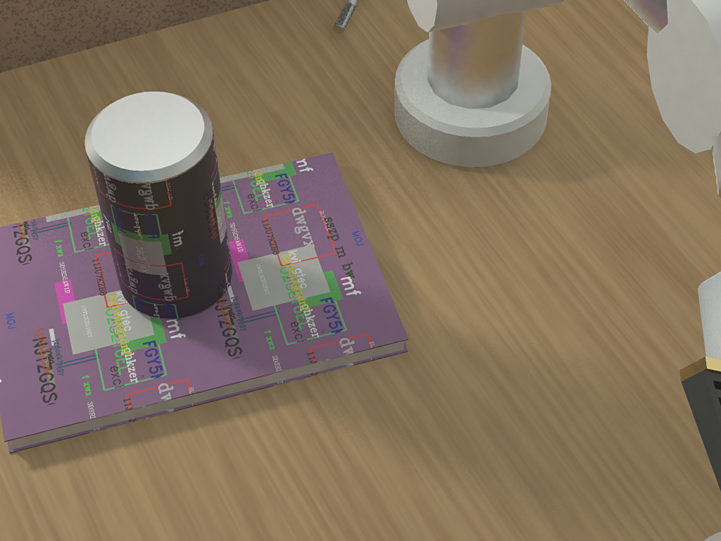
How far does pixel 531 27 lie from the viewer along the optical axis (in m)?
0.913

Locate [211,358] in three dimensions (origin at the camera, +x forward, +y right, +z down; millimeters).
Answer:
(717, -83, 49)

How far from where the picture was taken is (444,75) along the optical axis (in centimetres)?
80.0

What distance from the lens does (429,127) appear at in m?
0.807

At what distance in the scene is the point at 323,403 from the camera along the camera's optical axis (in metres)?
0.712

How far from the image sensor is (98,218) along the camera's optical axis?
2.574ft

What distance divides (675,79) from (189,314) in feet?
0.974

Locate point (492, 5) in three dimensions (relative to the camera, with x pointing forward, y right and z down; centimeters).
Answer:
(73.7, 7.6, -15.2)

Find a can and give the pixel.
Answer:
(161, 203)

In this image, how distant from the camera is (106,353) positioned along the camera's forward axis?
720 millimetres

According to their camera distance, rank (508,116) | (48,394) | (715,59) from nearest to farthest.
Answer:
(715,59) → (48,394) → (508,116)

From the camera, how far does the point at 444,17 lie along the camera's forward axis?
0.734m

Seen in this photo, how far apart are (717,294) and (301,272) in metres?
0.287

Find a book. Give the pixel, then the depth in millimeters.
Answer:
[239,345], 722 millimeters

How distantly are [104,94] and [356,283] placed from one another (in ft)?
0.811

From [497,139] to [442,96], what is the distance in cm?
4.5

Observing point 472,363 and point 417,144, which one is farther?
point 417,144

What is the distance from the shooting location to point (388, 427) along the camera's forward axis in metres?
0.702

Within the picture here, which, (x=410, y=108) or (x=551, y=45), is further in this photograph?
(x=551, y=45)
